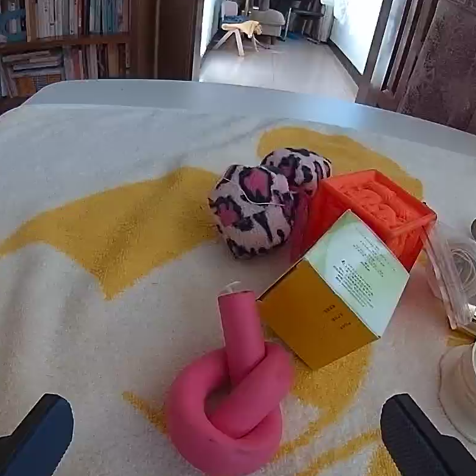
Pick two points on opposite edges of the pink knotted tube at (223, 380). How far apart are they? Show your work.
Physical size ≈ 4.0 cm
Endpoints: (191, 363), (280, 410)
Size in the image = √((280 − 191)² + (410 − 363)²) = 101 px
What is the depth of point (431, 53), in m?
0.517
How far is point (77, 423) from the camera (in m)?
0.140
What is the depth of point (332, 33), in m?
3.494
